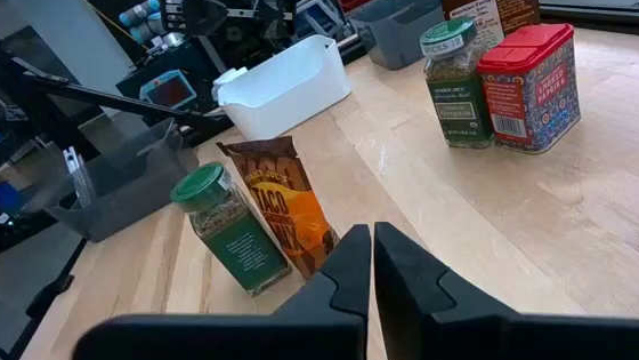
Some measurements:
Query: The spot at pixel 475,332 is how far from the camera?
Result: Looks like 44 mm.
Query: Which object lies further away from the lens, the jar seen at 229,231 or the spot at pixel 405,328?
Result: The jar seen at 229,231.
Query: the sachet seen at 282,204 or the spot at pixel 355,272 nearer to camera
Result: The spot at pixel 355,272 is closer.
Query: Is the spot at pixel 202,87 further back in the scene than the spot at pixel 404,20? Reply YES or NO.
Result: YES
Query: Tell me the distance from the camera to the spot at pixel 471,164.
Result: I'd say 317 mm.
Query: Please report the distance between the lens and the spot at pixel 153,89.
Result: It's 2538 mm away.
